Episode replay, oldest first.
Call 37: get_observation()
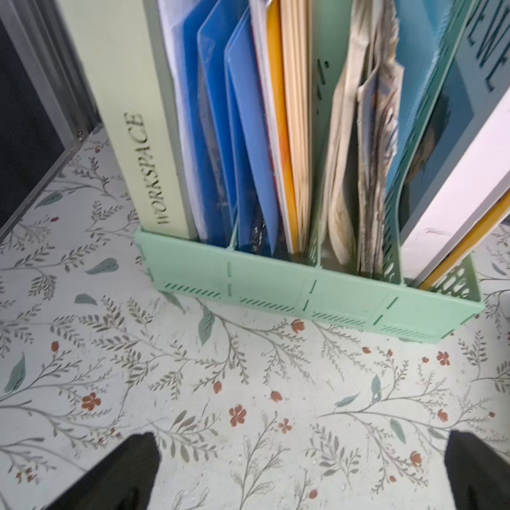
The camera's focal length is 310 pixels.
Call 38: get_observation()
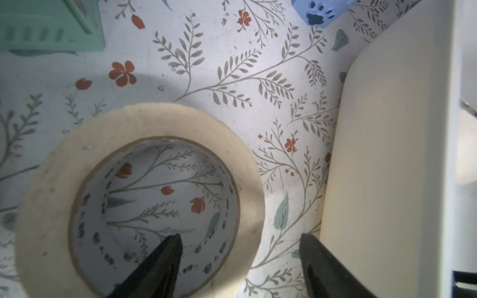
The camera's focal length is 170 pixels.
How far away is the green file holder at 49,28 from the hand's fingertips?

14 cm

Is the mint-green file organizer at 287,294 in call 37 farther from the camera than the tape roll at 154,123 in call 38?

yes

